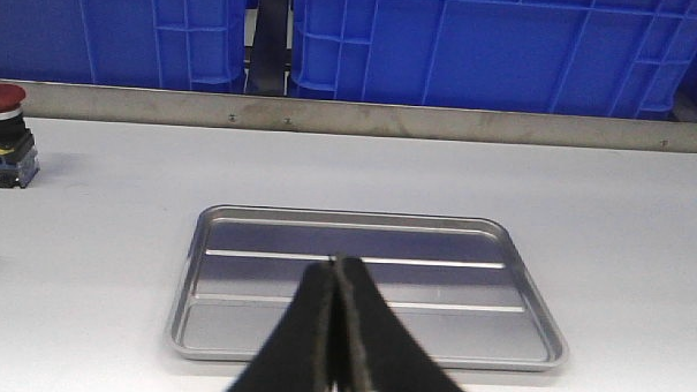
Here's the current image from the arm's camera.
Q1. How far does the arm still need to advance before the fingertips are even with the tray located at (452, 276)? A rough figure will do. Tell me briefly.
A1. About 252 mm, forward only.

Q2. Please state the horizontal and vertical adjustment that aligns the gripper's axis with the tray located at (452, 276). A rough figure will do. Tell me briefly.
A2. Go 86 mm to the right and 157 mm down.

